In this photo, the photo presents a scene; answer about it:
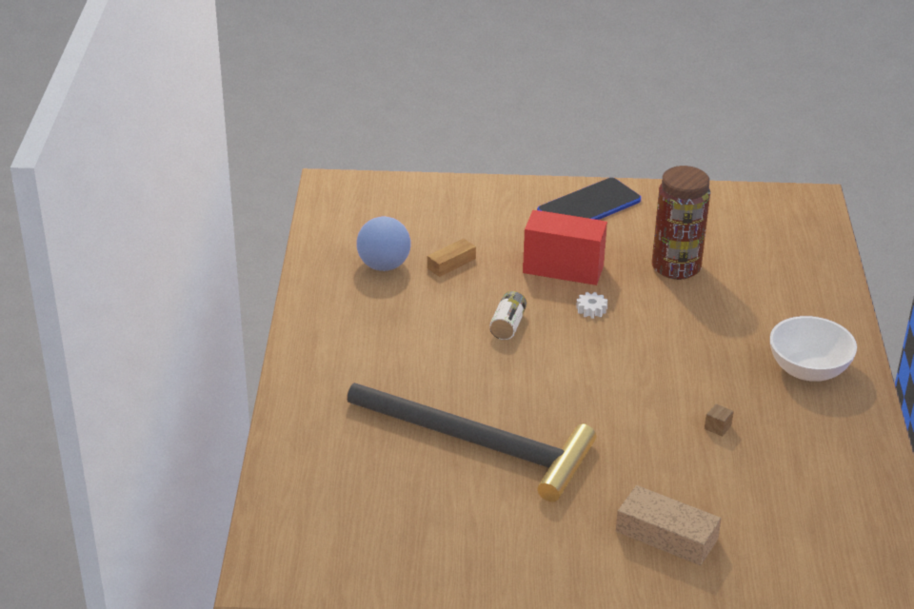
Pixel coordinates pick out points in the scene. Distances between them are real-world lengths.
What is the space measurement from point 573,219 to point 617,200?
170mm

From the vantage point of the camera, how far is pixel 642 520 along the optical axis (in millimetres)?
1806

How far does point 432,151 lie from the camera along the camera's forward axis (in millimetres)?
3953

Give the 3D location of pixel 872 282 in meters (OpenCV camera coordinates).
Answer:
(0.878, -0.047, 3.558)

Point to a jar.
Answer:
[681,222]

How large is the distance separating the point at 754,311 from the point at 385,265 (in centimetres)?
47.9

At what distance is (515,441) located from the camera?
191.7 centimetres

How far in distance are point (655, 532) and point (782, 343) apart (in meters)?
0.387

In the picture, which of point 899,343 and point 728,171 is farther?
point 728,171

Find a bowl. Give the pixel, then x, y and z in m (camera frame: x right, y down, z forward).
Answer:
(812, 347), at (0.441, 0.054, 2.088)

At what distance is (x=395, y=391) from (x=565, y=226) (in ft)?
1.105

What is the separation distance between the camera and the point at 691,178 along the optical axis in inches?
84.51

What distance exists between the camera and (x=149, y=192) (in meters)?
1.887

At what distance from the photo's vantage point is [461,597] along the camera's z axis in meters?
1.757

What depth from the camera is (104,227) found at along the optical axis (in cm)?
167.1

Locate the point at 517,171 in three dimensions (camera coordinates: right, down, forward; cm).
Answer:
(14.0, -30.7, 388.8)

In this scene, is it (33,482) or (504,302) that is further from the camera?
(33,482)

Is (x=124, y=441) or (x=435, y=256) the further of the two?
(x=435, y=256)

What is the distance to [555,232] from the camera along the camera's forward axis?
7.123 ft
